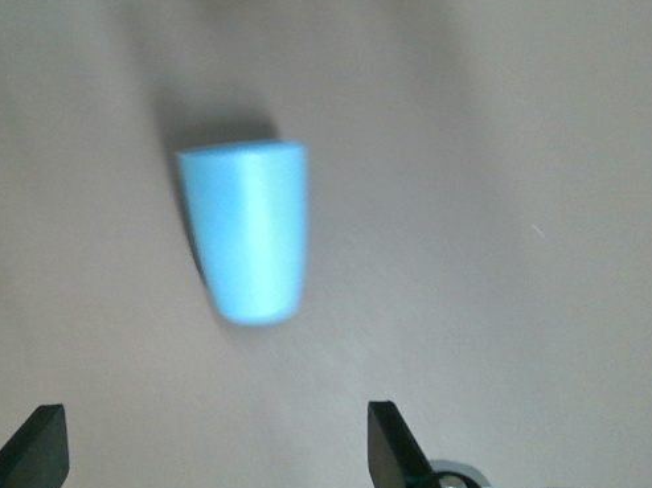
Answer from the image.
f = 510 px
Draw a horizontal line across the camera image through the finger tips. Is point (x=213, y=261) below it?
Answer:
No
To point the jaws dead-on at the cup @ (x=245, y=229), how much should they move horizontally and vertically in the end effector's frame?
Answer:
0.8 centimetres right, then 4.0 centimetres up
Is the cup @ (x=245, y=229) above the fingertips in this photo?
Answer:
Yes
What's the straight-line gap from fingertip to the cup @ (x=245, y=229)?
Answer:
About 15.2 centimetres
